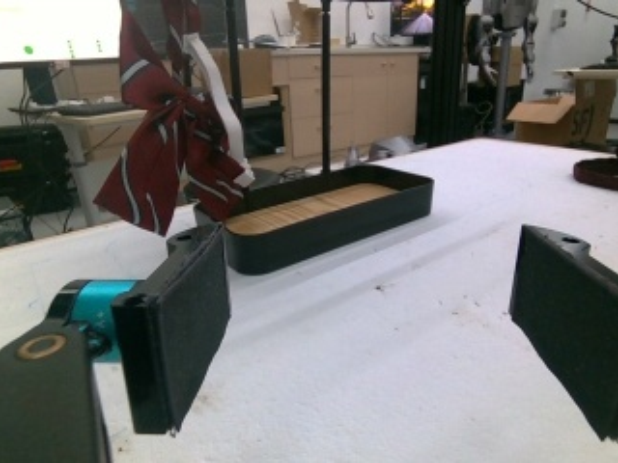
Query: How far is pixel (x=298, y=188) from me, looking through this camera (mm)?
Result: 404
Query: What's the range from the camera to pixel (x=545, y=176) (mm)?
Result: 478
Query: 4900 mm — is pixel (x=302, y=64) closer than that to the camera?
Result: Yes.
